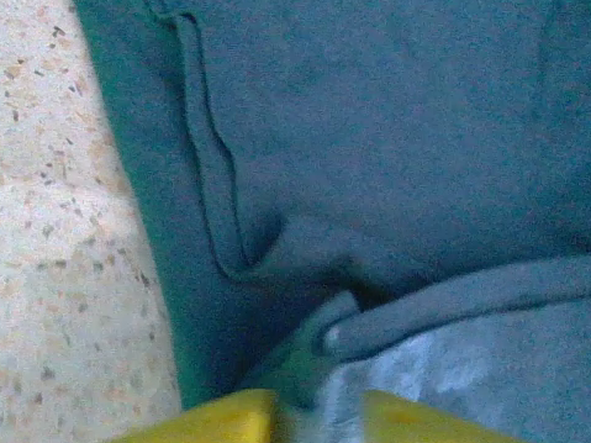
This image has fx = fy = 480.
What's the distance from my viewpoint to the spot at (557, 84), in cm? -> Roughly 20 cm.
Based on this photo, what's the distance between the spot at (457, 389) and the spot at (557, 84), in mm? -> 137 mm or so.
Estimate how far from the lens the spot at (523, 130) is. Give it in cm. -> 20 cm or so.
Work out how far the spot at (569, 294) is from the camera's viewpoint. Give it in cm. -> Roughly 17 cm from the viewpoint.
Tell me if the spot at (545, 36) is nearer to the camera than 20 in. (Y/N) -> Y
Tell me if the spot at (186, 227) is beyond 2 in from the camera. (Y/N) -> Y
